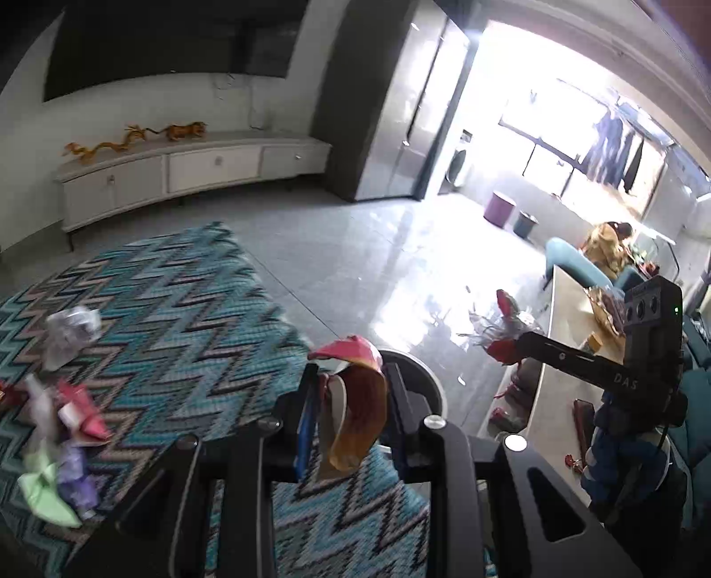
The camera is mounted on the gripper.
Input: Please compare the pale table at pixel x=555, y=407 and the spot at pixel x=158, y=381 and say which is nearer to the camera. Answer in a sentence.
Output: In this photo, of the pale table at pixel x=555, y=407 and the spot at pixel x=158, y=381, the one closer to the camera is the spot at pixel x=158, y=381.
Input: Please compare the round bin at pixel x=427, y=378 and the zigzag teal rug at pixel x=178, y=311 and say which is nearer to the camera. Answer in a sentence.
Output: In this photo, of the round bin at pixel x=427, y=378 and the zigzag teal rug at pixel x=178, y=311, the one closer to the camera is the zigzag teal rug.
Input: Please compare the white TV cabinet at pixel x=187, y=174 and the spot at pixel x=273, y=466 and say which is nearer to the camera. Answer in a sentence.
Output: In this photo, of the white TV cabinet at pixel x=187, y=174 and the spot at pixel x=273, y=466, the one closer to the camera is the spot at pixel x=273, y=466.
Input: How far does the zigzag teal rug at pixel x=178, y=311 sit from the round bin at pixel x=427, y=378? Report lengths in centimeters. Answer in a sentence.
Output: From the round bin at pixel x=427, y=378 to the zigzag teal rug at pixel x=178, y=311 it is 51 cm.
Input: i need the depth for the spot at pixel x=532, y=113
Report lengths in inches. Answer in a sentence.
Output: The spot at pixel x=532, y=113 lies at roughly 92 in from the camera.
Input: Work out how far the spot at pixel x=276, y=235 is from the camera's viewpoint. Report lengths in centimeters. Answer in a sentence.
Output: The spot at pixel x=276, y=235 lies at roughly 133 cm from the camera.
